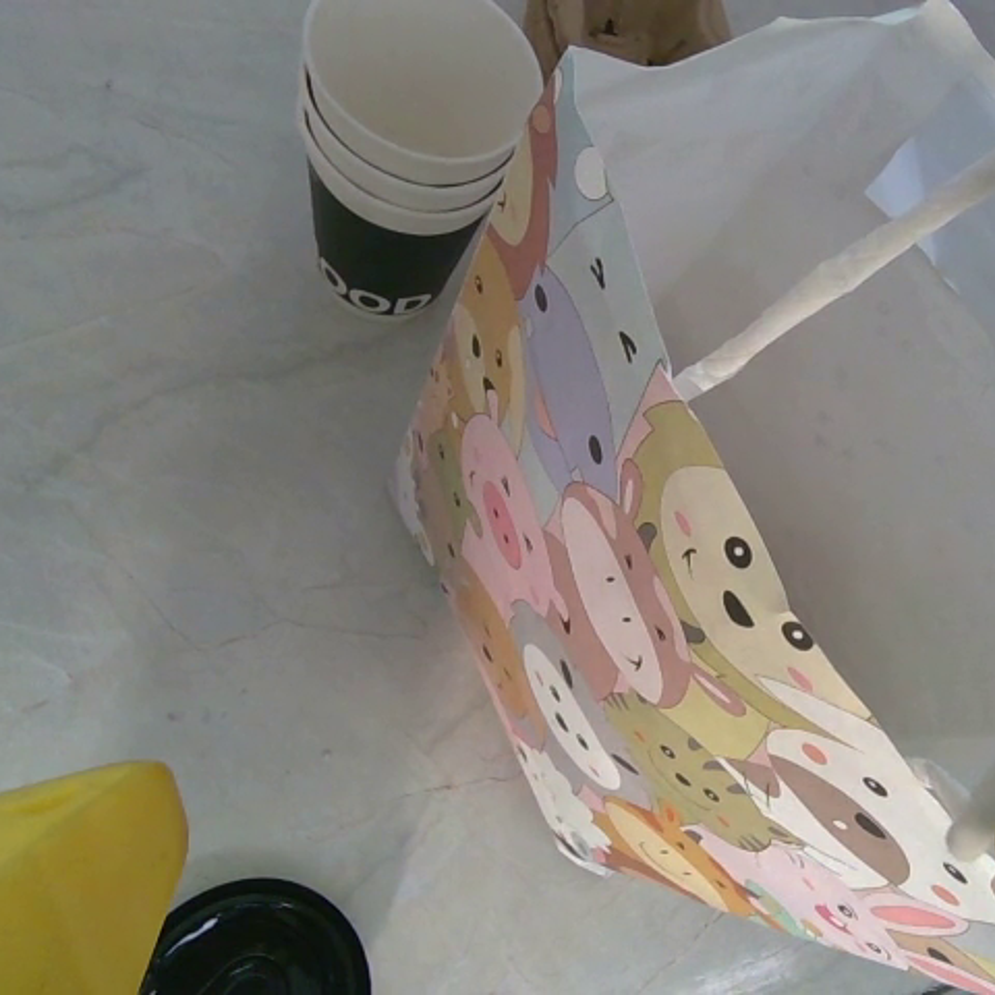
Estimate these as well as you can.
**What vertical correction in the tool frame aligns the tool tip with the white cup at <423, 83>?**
About 7.9 centimetres up.

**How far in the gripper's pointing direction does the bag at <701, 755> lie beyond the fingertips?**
7.4 centimetres or so.

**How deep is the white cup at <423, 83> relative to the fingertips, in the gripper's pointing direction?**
I'd say 26.1 centimetres.

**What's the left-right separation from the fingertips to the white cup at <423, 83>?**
Something like 5.8 centimetres to the left.

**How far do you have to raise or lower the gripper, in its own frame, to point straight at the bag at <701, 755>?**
Move 6.2 centimetres down.

